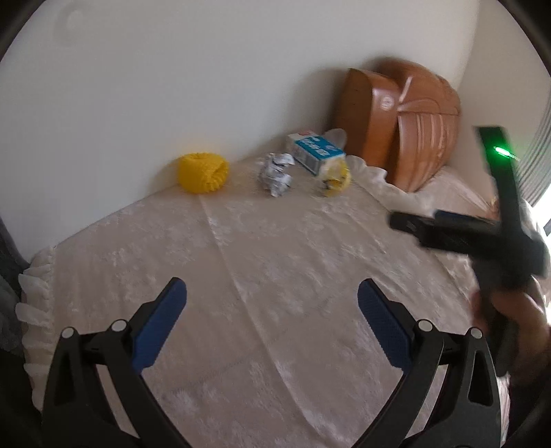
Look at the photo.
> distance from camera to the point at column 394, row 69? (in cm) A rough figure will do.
Around 35cm
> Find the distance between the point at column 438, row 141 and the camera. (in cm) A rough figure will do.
Around 66cm
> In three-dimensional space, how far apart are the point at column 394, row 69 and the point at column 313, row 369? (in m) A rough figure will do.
Around 0.61m
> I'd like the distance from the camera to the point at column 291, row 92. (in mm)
Around 340mm
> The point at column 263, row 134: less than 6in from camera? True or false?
False
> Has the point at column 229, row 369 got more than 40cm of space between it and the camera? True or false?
False
